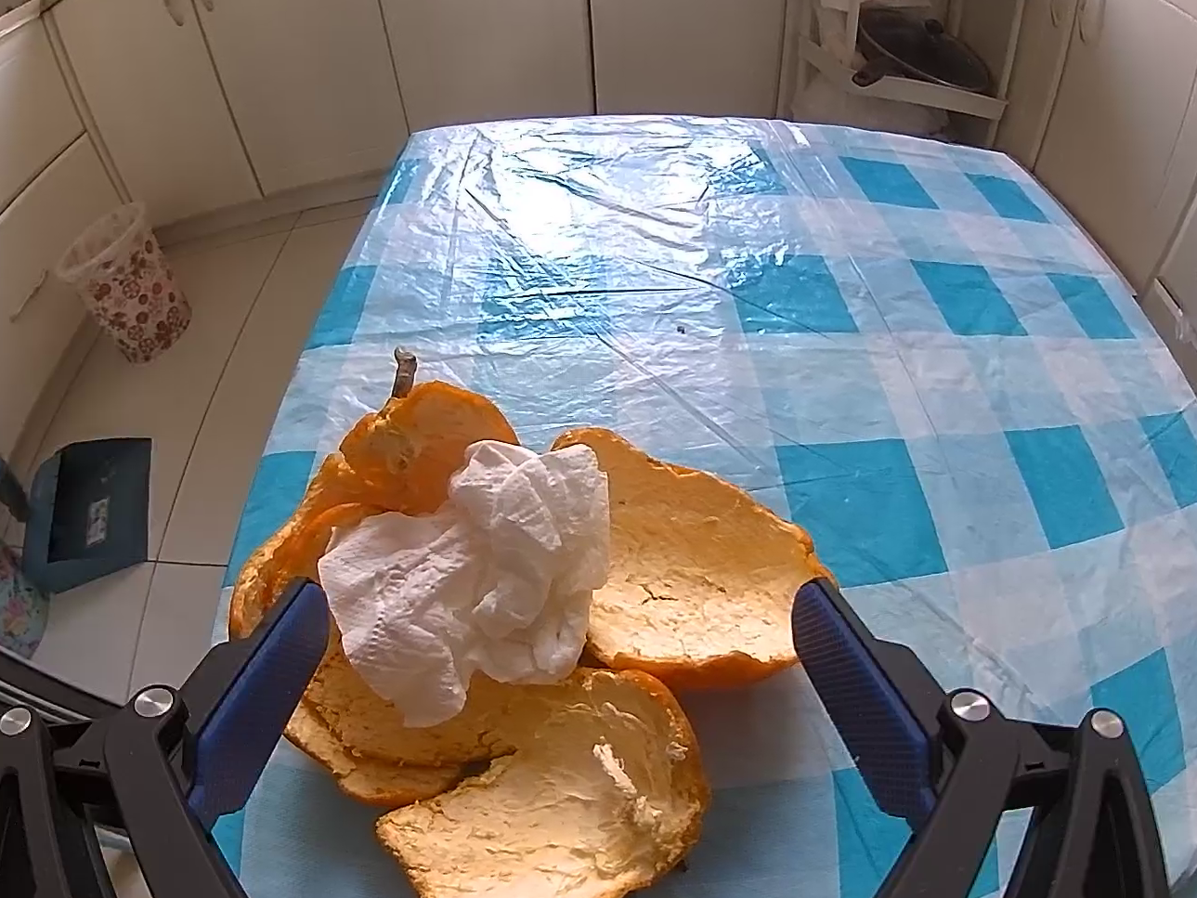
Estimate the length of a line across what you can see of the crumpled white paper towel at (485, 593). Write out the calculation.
True size ~ 5.0 cm
Edges: (448, 490), (518, 684)
Apparent size = sqrt((518 - 448)**2 + (684 - 490)**2) = 206 px
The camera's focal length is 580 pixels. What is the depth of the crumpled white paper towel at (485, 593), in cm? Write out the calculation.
Distance from the camera = focal length * true size / apparent size = 580 * 5.0 / 206 = 14.1 cm
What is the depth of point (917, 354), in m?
0.22
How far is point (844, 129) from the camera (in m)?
0.35
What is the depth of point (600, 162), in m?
0.32
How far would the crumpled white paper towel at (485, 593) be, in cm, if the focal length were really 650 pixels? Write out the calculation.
Distance from the camera = focal length * true size / apparent size = 650 * 5.0 / 206 = 15.8 cm
